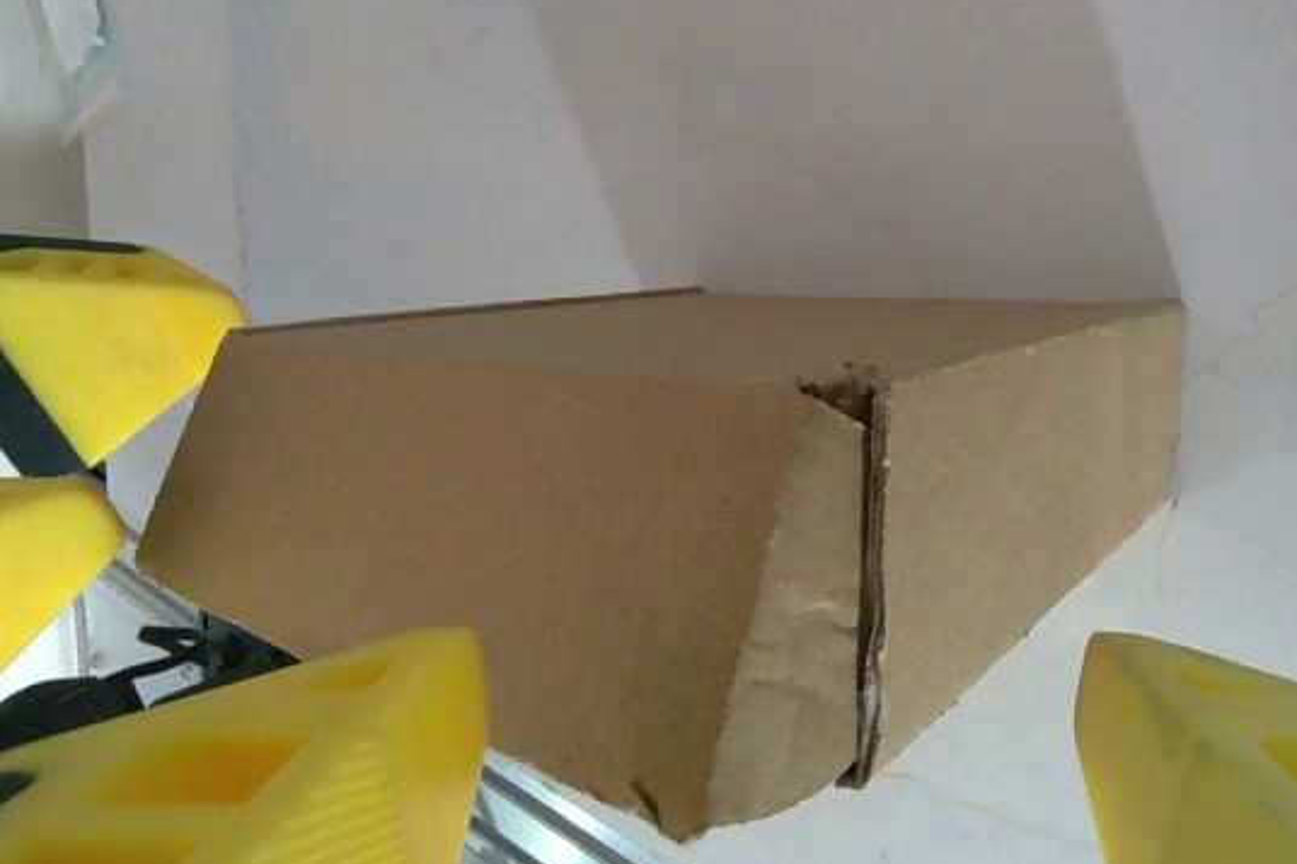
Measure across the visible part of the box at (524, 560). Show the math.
Physical size: about 17.4 cm
Endpoints: (141, 551), (1085, 575)
Size in pixels = sqrt((1085 - 141)^2 + (575 - 551)^2) = 944 px
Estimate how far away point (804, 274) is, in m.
0.29
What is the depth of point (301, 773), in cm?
6.5
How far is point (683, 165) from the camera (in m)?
0.31
